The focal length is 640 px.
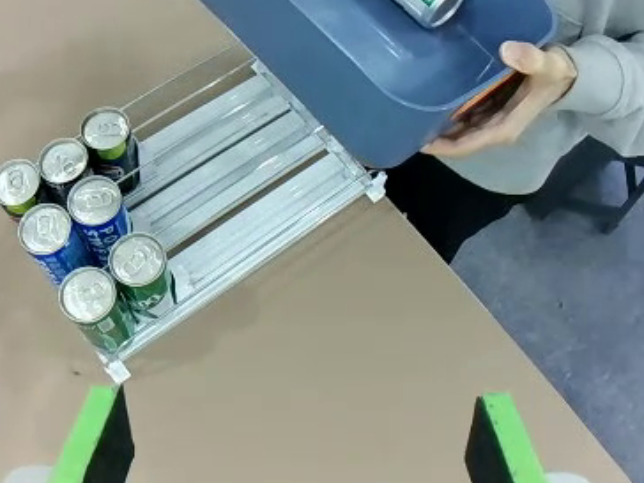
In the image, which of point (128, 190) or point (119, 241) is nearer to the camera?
point (119, 241)

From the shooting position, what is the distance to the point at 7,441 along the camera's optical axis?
23.63 inches

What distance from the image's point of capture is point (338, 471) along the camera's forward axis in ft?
2.088

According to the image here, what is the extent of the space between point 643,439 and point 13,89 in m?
1.795

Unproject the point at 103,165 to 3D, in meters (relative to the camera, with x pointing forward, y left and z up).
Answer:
(0.634, 0.227, 0.079)

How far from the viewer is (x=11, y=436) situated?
0.603 meters

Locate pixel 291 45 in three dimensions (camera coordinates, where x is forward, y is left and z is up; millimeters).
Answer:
(461, 22, 147)

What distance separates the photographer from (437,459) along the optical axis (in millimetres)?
653

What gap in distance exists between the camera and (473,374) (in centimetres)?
69.4

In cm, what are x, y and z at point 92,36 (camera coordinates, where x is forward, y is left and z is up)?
(80.4, 31.3, 28.2)

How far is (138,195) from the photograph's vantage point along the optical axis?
719 mm

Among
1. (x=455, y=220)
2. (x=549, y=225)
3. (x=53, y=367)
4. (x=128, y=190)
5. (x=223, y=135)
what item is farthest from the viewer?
(x=549, y=225)

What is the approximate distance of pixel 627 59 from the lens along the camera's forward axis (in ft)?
1.592

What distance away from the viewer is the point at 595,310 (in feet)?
5.809

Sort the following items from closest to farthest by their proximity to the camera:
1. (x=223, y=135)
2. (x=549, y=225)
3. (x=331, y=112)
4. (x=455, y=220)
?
(x=331, y=112) → (x=223, y=135) → (x=455, y=220) → (x=549, y=225)

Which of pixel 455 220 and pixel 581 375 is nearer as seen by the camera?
pixel 455 220

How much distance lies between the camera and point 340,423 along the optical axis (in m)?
0.656

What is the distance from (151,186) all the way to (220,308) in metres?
0.168

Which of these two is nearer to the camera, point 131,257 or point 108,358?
point 131,257

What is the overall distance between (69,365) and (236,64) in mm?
436

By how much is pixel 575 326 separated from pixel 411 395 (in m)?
1.250

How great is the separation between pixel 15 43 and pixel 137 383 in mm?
507

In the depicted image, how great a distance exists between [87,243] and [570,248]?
1.581m
